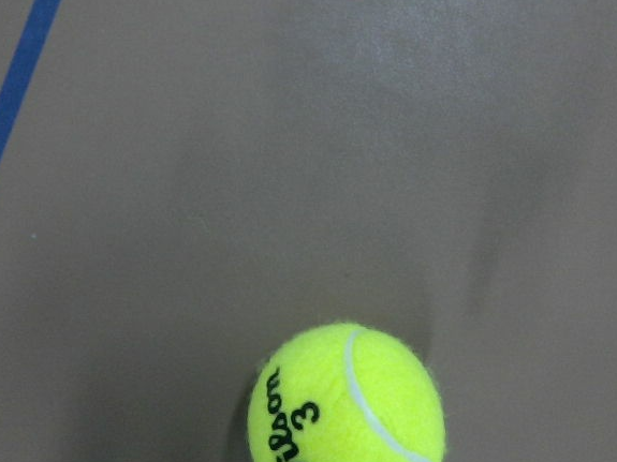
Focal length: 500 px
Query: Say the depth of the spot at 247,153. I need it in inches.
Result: 8.1 in
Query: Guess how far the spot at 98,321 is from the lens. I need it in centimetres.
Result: 20.7 cm
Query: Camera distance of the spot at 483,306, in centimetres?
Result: 21.1 cm
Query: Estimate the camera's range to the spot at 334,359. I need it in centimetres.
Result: 16.1 cm
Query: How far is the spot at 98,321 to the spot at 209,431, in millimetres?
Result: 66 mm
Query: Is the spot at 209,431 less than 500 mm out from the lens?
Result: yes
